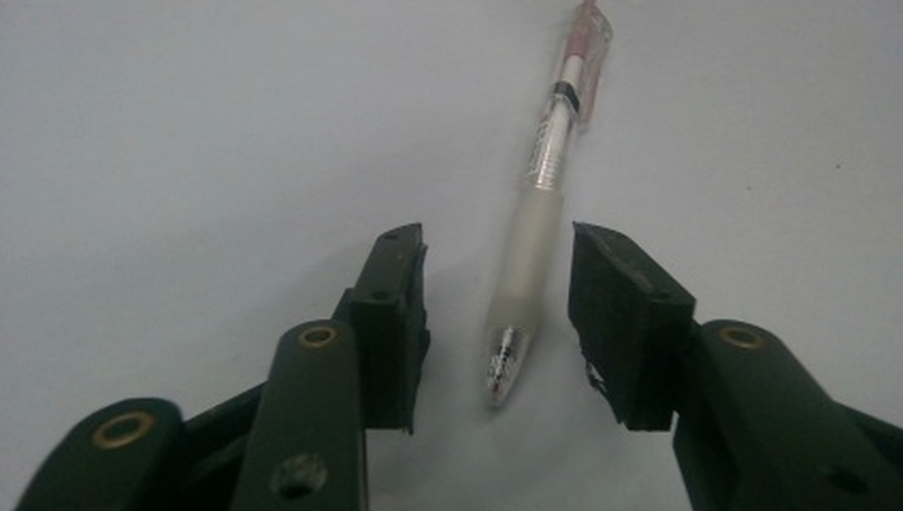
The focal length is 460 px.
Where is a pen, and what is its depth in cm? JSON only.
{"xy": [516, 307], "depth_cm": 10.8}
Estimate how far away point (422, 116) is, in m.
0.142
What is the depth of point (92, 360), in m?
0.100
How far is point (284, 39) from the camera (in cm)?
15.5
